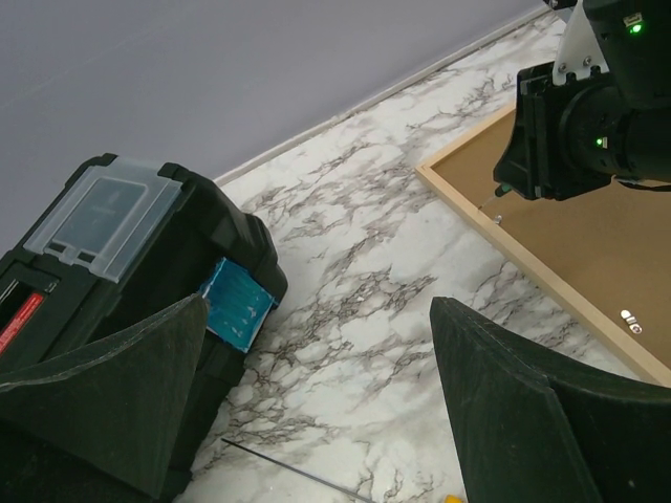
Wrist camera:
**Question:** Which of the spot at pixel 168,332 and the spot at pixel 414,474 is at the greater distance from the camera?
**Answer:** spot at pixel 414,474

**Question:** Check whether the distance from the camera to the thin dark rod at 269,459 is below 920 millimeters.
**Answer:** yes

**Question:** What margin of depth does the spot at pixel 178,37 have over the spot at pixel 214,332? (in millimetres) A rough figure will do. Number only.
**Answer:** 136

